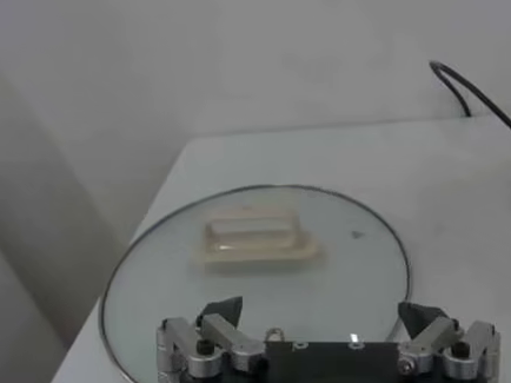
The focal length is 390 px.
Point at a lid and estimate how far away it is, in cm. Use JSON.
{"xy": [326, 297], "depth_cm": 32.6}
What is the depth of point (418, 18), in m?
0.53
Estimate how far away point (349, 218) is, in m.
0.42
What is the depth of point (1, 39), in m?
0.55
